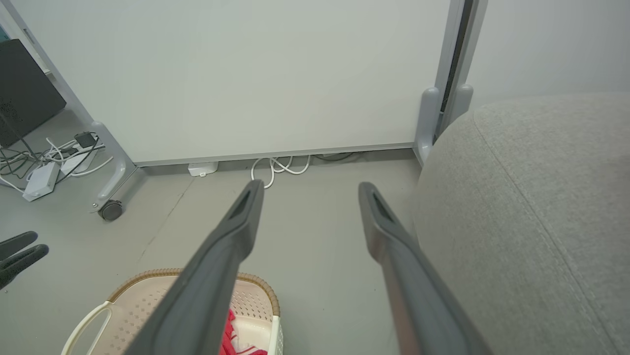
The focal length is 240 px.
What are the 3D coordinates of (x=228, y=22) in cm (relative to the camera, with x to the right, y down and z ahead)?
(-18.3, -33.2, 51.2)

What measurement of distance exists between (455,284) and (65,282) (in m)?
0.880

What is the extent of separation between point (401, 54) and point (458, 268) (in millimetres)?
470

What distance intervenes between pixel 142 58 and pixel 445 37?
708mm

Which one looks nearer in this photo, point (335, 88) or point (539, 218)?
point (539, 218)

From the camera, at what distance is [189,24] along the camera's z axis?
518 millimetres

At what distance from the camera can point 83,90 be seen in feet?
2.090

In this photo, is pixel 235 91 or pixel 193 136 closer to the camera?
pixel 235 91

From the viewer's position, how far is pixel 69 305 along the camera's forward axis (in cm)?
53.6

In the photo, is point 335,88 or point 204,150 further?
point 204,150

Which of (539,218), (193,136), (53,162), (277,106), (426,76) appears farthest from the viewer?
(53,162)

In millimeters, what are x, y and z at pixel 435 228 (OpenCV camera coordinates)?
(175, 76, 340)

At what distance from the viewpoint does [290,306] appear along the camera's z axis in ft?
1.593

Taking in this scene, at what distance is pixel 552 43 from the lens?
0.493 metres

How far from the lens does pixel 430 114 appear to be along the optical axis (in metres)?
0.632

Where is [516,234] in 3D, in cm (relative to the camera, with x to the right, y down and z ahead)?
(17.5, 5.1, 19.9)

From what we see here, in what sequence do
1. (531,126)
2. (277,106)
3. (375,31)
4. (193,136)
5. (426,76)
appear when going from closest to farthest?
1. (531,126)
2. (375,31)
3. (426,76)
4. (277,106)
5. (193,136)

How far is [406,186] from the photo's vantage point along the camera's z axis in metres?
0.687

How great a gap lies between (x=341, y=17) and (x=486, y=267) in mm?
511

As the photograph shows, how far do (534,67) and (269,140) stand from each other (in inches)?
27.27

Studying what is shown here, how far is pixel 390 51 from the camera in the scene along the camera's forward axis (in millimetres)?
536

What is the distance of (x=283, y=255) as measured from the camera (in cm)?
57.3

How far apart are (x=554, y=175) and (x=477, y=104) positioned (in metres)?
0.495
